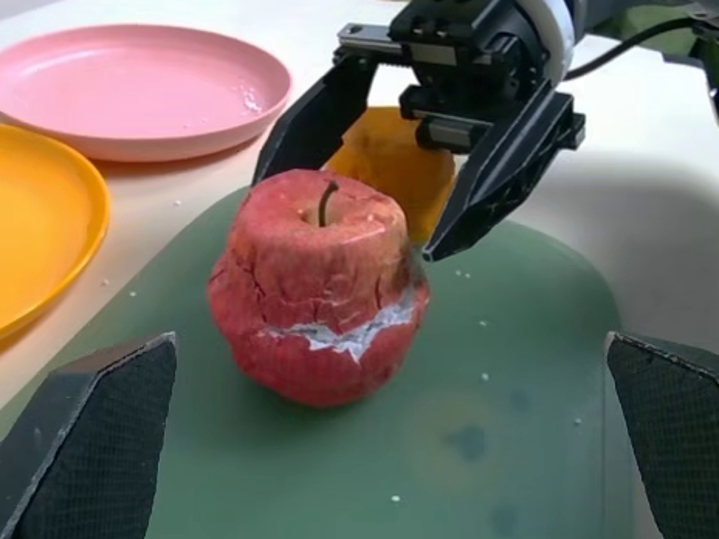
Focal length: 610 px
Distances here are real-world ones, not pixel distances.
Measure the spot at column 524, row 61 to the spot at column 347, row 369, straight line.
Around 12.6 cm.
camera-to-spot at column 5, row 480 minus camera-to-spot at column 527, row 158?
Around -13.5 cm.
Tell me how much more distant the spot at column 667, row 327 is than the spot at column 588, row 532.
Around 9.2 cm.
